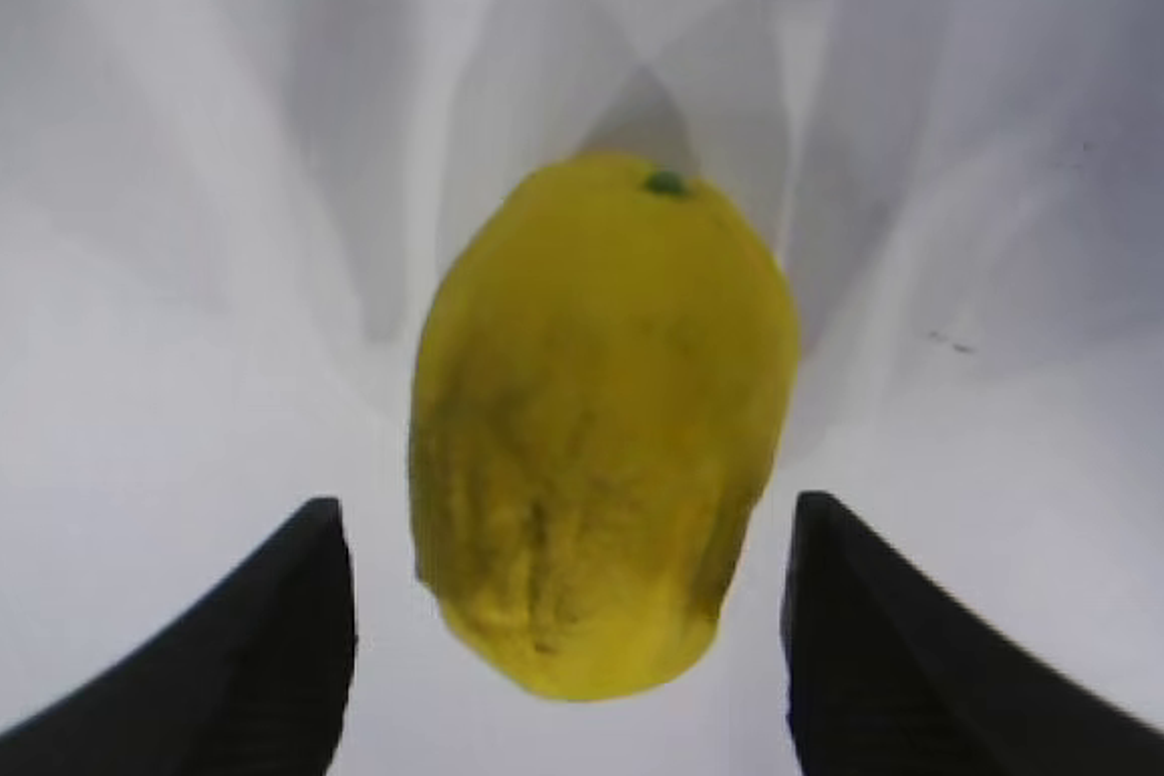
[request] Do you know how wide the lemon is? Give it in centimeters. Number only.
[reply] 4.1
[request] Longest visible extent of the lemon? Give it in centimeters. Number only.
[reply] 6.2
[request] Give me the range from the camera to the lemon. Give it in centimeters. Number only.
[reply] 9.9
